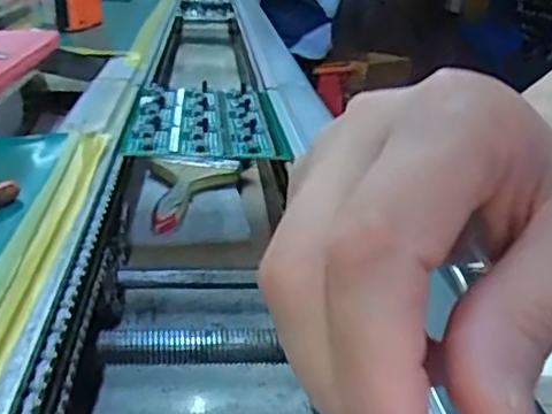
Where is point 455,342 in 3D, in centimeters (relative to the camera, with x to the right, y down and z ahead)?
(3.5, 2.6, 13.2)

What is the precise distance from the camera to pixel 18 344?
24.0 cm

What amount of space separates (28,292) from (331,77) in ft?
7.636

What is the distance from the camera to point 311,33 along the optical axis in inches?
91.31

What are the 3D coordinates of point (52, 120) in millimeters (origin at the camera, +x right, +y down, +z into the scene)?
(-278, -108, 830)

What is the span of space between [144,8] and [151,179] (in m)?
0.954

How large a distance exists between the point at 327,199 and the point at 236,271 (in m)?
0.329

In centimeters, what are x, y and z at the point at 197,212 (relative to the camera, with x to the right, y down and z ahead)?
(-7.2, 0.5, 61.5)

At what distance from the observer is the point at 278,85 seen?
68.4 cm

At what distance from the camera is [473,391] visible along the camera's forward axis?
0.409ft

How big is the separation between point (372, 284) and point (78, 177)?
0.999ft

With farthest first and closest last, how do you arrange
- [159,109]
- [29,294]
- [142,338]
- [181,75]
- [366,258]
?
[181,75] > [159,109] > [142,338] > [29,294] > [366,258]

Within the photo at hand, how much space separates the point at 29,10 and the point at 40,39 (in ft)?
0.938

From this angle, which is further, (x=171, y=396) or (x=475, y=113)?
(x=171, y=396)

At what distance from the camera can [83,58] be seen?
761 mm

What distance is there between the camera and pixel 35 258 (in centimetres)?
28.9

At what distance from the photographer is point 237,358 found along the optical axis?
1.266 feet

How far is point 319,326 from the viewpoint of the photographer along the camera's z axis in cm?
12.8

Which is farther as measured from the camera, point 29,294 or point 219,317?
point 219,317

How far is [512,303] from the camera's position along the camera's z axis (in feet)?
0.442

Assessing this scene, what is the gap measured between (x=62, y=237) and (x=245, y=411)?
0.147 meters

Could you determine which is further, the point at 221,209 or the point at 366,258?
the point at 221,209

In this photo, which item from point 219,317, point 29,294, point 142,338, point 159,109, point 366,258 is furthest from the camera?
point 159,109
